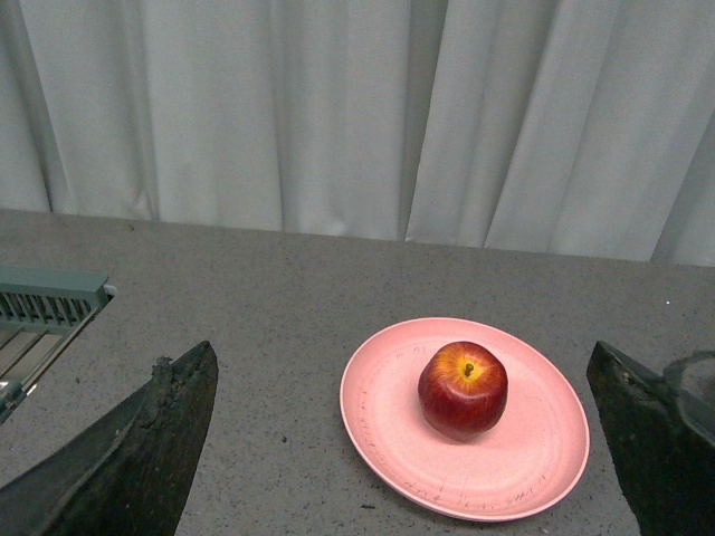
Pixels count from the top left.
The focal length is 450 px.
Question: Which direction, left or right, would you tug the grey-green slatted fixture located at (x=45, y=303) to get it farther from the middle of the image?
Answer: left

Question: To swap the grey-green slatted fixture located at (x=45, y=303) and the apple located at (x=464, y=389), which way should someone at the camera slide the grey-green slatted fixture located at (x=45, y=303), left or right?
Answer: right

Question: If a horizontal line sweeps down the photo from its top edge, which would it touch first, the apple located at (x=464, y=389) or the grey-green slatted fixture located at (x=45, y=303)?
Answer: the grey-green slatted fixture

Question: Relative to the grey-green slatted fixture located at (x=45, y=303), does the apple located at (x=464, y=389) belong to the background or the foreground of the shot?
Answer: the foreground

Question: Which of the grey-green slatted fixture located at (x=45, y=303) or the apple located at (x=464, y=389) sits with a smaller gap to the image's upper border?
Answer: the grey-green slatted fixture

